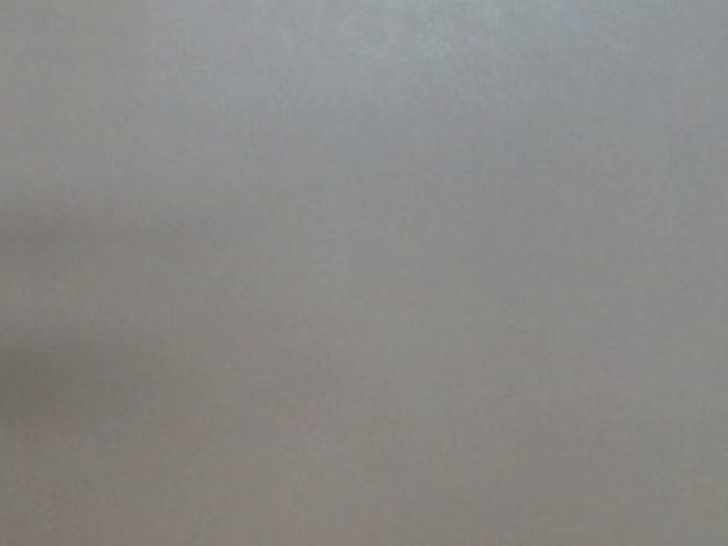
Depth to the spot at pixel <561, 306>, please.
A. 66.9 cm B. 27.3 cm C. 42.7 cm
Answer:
A
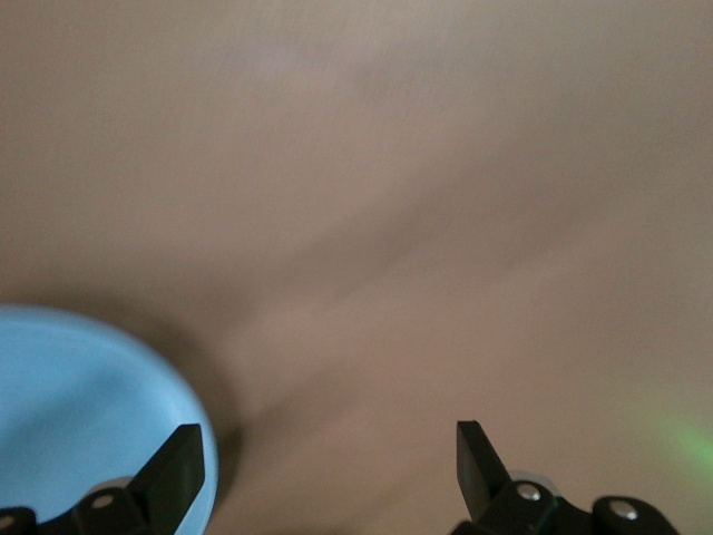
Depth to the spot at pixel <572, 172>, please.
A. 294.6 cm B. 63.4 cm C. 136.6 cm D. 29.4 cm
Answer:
D
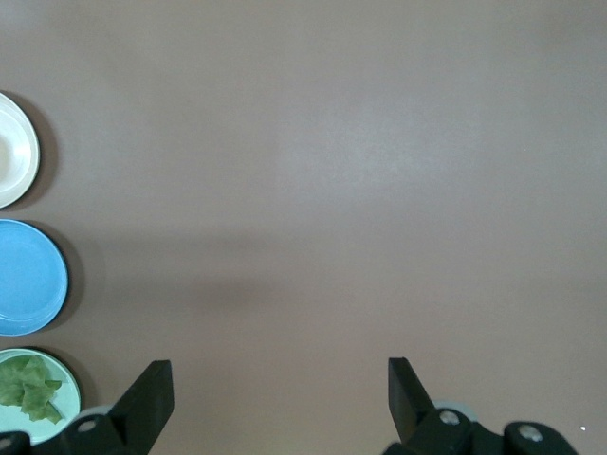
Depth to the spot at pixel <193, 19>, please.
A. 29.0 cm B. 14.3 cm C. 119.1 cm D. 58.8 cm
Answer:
D
